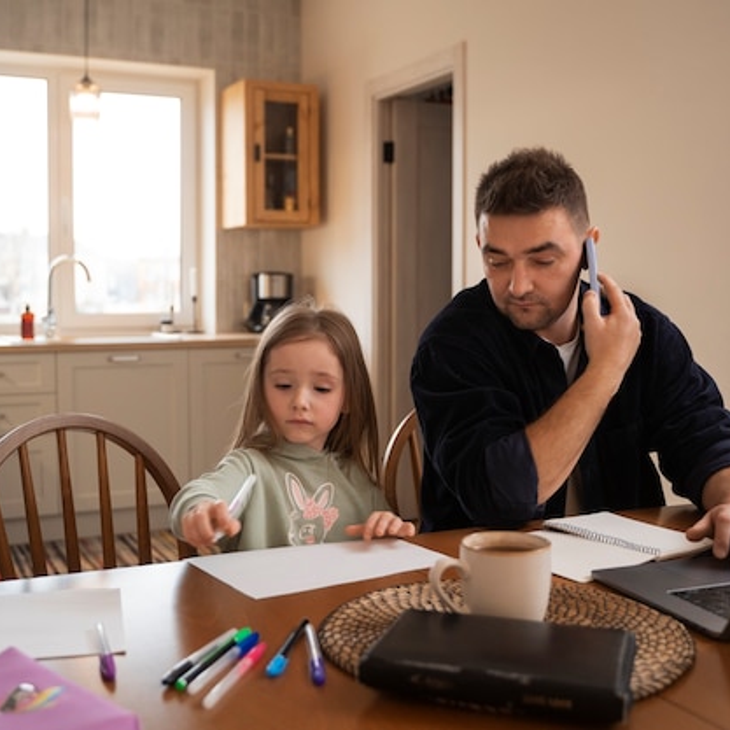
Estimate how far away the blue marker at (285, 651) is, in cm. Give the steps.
Edges: (303, 620), (273, 678)
Actual size parallel to the image plane ≈ 5.7 cm
Size in the image = √((303 − 273)² + (678 − 620)²) = 65 px
Focal length ≈ 1090 px
Depth = focal length × actual size ÷ size in the image = 1090 × 5.7 ÷ 65 = 95.6 cm
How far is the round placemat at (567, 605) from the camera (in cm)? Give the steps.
Edges: (320, 624), (696, 655)
Actual size parallel to the image plane ≈ 36.7 cm
Size in the image = √((696 − 320)² + (655 − 624)²) = 377 px
Depth = focal length × actual size ÷ size in the image = 1090 × 36.7 ÷ 377 = 106.1 cm
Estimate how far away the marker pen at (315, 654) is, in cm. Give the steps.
Edges: (311, 622), (318, 686)
Actual size parallel to the image plane ≈ 5.6 cm
Size in the image = √((318 − 311)² + (686 − 622)²) = 64 px
Depth = focal length × actual size ÷ size in the image = 1090 × 5.6 ÷ 64 = 95.4 cm
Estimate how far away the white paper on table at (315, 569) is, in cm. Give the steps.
Edges: (217, 579), (442, 555)
Actual size parallel to the image plane ≈ 27.3 cm
Size in the image = √((442 − 217)² + (579 − 555)²) = 226 px
Depth = focal length × actual size ÷ size in the image = 1090 × 27.3 ÷ 226 = 131.7 cm
